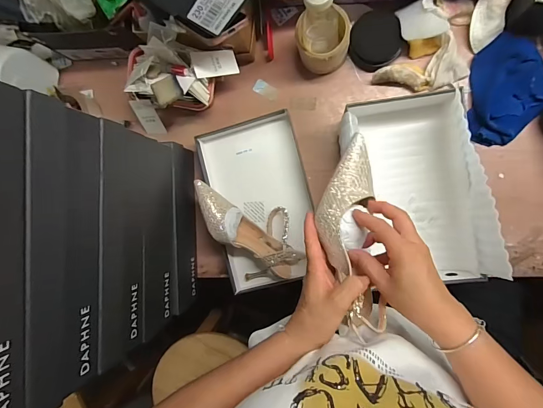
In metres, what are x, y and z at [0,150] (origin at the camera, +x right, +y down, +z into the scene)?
(-0.217, -0.043, 0.278)

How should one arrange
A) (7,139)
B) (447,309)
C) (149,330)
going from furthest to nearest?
1. (149,330)
2. (447,309)
3. (7,139)

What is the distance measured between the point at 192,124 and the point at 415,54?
433 millimetres

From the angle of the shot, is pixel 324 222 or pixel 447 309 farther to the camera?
pixel 324 222

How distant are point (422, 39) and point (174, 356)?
832 mm

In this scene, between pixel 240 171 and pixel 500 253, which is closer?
pixel 500 253

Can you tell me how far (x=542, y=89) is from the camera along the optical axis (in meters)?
0.54

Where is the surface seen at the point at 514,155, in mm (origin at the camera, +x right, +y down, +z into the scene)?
(420, -83, 567)

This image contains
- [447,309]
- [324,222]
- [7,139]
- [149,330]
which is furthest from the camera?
[149,330]

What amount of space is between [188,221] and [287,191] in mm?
194

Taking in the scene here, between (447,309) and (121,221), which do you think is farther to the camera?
(121,221)

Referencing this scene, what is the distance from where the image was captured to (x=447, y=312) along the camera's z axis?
0.34 meters

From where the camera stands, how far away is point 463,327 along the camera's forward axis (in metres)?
0.33

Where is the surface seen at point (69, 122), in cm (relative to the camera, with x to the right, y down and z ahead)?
(-20.0, -8.1, 34.3)

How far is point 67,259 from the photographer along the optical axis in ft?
1.13

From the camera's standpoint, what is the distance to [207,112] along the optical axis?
0.67 m

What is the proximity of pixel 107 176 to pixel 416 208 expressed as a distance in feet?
1.60

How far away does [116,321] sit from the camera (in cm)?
42.7

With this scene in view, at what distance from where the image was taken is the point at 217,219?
571 millimetres

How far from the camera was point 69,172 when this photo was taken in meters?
0.34

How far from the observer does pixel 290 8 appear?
0.63 meters

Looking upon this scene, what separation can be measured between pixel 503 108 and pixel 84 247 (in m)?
0.64

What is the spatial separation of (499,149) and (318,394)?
532 mm
